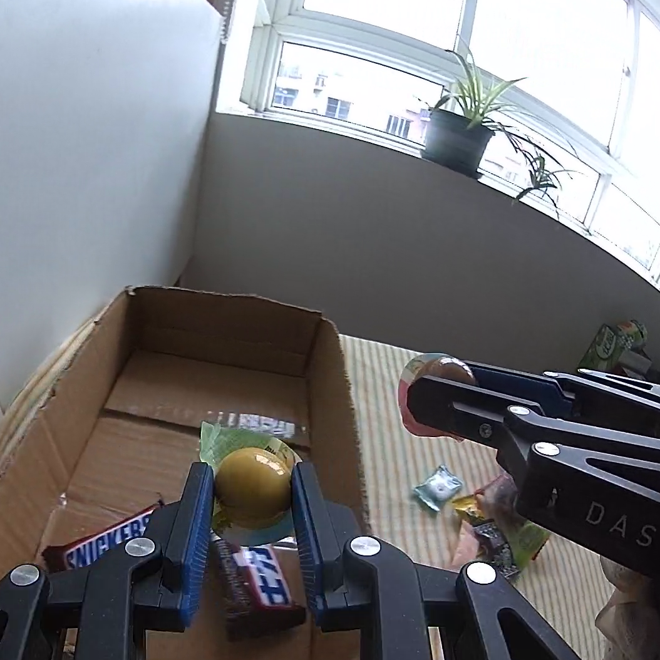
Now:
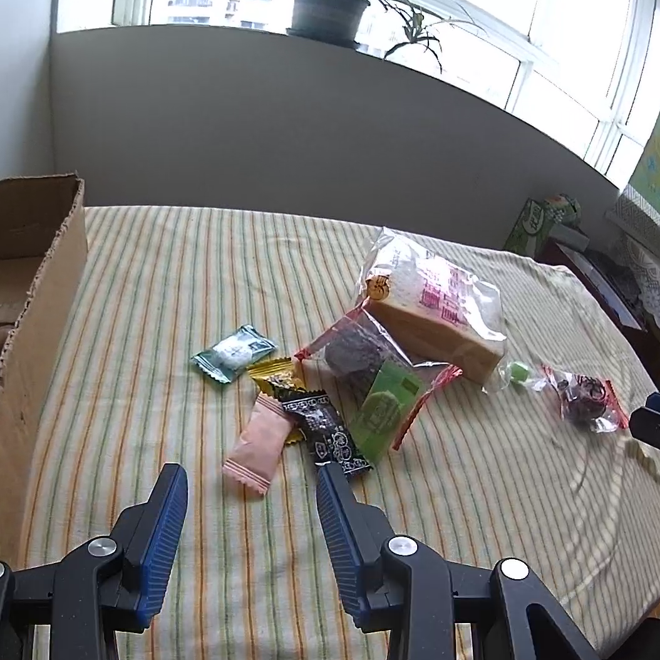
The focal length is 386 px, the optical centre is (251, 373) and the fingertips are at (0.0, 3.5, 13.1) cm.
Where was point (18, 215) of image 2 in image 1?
[255, 332]
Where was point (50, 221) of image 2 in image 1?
[284, 345]
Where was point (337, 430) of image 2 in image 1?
[505, 547]
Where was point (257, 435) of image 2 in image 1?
[465, 551]
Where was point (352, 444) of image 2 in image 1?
[512, 557]
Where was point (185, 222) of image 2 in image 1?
[378, 360]
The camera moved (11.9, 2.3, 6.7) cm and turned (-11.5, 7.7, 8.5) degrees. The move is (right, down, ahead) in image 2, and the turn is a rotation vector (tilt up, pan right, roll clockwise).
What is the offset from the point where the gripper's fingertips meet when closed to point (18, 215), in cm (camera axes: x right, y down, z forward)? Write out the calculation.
Same point in image 1: (255, 332)
Lens distortion: too large to triangulate
Estimated depth ≈ 22.2 cm
Right of the camera ≈ -16.7 cm
Down from the camera ≈ -11.3 cm
From the fingertips = (right, down, depth) - fingertips = (-16.7, -11.3, 22.2) - (0.0, 3.5, 13.1) = (-16.7, -14.8, 9.1) cm
Is that point where the fingertips would close? no
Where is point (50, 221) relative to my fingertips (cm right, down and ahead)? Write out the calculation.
Same point in image 1: (284, 345)
Lens distortion: too large to triangulate
Estimated depth ≈ 23.1 cm
Right of the camera ≈ -14.3 cm
Down from the camera ≈ -10.8 cm
From the fingertips = (right, down, depth) - fingertips = (-14.3, -10.8, 23.1) - (0.0, 3.5, 13.1) = (-14.3, -14.3, 10.0) cm
Is that point where the fingertips would close? no
